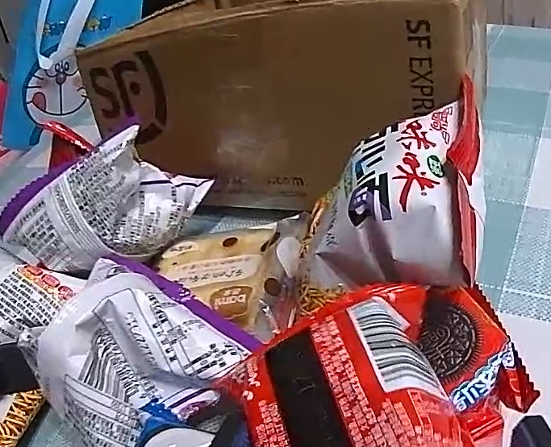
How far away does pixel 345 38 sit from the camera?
19.2 centimetres

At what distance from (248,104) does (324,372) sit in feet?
0.49

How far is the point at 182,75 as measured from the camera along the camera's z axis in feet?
0.78

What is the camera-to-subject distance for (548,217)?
0.735 feet

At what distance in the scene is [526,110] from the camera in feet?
1.05

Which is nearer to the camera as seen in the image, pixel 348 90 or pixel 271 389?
pixel 271 389

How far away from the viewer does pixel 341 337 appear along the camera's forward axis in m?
0.13

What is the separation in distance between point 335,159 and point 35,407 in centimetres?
18.1

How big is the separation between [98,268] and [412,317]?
0.459 feet

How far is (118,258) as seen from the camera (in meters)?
0.22

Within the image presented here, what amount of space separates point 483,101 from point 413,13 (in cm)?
19.9

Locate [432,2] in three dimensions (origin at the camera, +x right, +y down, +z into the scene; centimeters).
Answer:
(5.4, -8.5, 16.7)

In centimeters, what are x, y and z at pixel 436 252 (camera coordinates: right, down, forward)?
(4.9, 0.9, 14.7)

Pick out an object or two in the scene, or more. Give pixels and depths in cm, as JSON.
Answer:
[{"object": "red packet", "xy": [362, 432], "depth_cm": 10.3}]

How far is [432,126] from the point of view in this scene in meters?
0.17

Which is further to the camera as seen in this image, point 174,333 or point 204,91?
point 204,91

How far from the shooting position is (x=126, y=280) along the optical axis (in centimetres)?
18.3

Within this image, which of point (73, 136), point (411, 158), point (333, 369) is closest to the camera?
point (333, 369)
